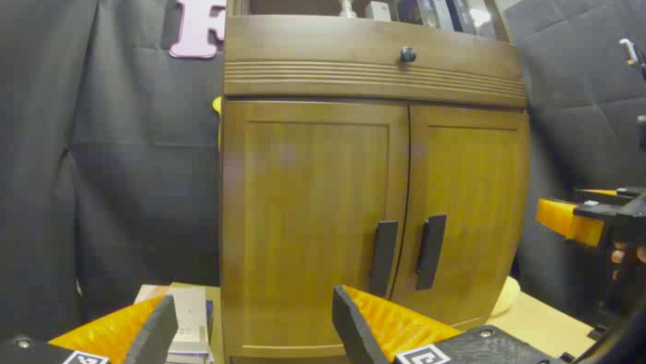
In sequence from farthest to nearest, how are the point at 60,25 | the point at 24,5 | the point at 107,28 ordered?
1. the point at 107,28
2. the point at 60,25
3. the point at 24,5

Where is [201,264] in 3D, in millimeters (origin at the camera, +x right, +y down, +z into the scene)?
(-425, 357, 981)

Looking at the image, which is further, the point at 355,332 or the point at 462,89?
the point at 462,89

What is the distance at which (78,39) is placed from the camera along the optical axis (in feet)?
2.200

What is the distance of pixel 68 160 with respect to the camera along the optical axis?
69.5 cm

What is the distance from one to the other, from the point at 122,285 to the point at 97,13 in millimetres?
1259

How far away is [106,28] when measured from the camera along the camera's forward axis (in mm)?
775

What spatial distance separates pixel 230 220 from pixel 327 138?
0.216 meters

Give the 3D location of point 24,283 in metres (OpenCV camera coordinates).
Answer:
(-0.786, 0.382, 0.457)

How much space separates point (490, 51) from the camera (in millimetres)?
509

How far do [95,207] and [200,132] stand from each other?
0.495 meters

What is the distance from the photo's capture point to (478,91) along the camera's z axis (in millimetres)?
510

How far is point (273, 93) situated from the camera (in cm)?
44.4

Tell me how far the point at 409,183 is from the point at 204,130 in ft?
2.538

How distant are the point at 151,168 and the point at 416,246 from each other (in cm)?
87.7

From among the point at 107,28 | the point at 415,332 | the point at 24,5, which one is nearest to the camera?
the point at 415,332

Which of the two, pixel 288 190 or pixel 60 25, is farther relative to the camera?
pixel 60 25

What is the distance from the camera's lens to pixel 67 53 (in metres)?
0.629

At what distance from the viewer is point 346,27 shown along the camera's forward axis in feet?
1.509

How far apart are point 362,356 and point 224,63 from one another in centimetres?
47.6

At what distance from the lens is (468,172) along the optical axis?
525 mm

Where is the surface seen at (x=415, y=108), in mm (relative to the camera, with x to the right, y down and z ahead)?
(168, -138, 491)

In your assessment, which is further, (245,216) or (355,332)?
(245,216)
